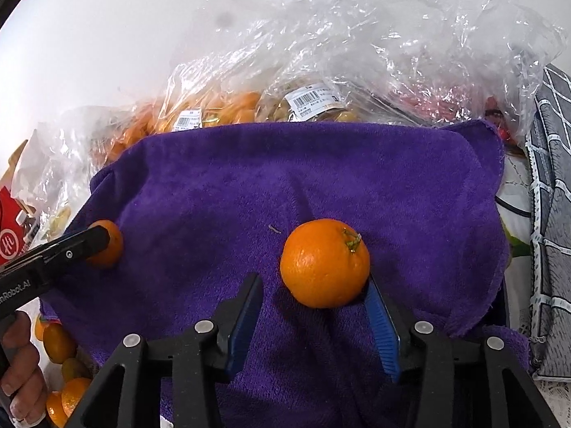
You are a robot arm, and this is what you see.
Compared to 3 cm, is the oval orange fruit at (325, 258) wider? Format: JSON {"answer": true}
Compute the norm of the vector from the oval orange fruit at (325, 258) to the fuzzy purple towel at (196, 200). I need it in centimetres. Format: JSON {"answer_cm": 14.1}
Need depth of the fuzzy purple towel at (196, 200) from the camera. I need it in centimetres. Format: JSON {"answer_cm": 19.5}
